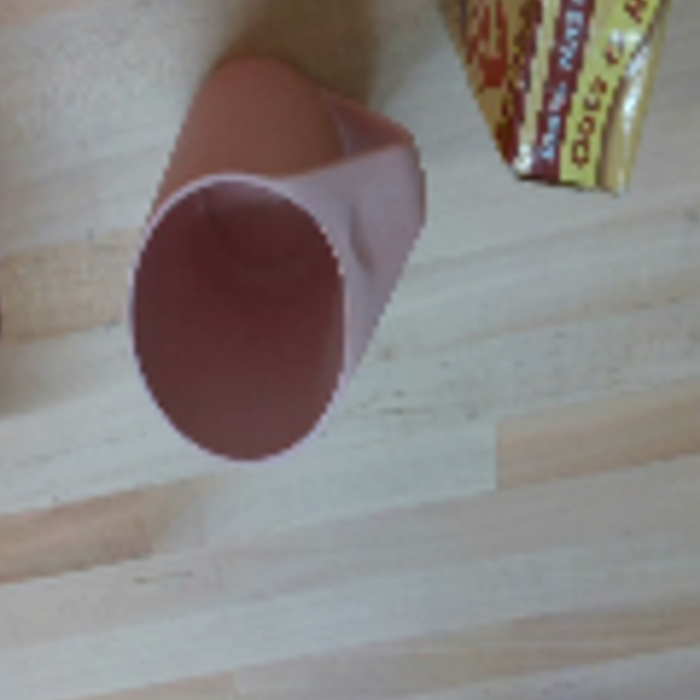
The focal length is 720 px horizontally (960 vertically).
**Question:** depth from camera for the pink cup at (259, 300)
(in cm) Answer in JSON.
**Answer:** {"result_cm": 32.2}

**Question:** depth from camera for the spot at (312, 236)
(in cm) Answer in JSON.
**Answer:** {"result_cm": 32.8}

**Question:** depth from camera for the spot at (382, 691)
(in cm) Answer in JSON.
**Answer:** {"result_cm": 43.1}

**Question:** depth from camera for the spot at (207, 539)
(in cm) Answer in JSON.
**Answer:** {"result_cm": 39.2}

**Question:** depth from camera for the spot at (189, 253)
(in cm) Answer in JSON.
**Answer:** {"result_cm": 30.3}

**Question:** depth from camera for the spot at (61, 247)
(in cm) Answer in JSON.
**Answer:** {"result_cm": 33.1}

